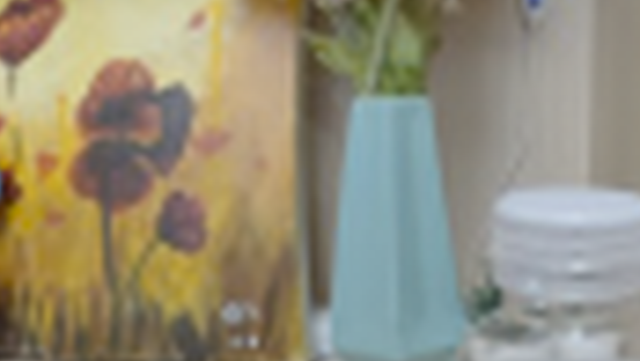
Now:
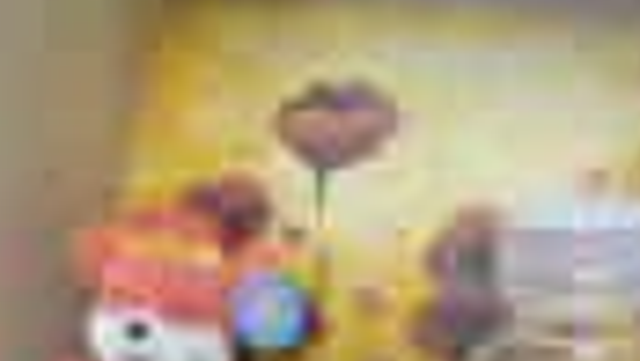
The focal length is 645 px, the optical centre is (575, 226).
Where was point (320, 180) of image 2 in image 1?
[11, 73]
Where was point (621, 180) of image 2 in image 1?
[215, 14]
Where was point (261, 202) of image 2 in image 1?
out of view
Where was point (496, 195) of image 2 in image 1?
[125, 49]
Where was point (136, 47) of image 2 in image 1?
out of view
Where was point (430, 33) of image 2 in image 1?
out of view
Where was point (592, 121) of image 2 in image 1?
out of view
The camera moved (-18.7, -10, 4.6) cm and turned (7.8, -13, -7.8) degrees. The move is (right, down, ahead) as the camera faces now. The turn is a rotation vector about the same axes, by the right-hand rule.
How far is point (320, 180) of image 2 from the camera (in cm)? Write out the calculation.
In image 1: (11, 73)
Lens distortion: too large to triangulate
Depth by eye ≈ 45.7 cm
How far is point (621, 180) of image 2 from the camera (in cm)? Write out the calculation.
In image 1: (215, 14)
Lens distortion: too large to triangulate
Depth by eye ≈ 45.4 cm
